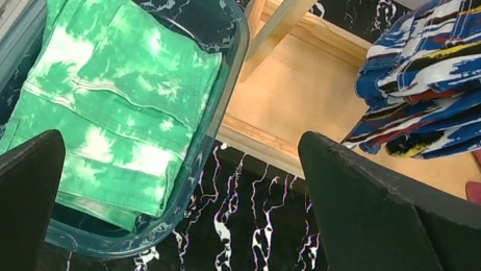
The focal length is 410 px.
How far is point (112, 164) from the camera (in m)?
0.432
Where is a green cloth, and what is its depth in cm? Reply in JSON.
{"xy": [122, 83], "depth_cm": 48.8}
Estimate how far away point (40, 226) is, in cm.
12.2
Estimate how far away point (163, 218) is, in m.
0.408
